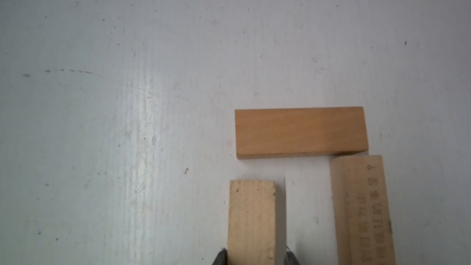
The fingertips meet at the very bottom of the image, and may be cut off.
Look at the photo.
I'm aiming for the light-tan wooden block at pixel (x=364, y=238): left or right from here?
right

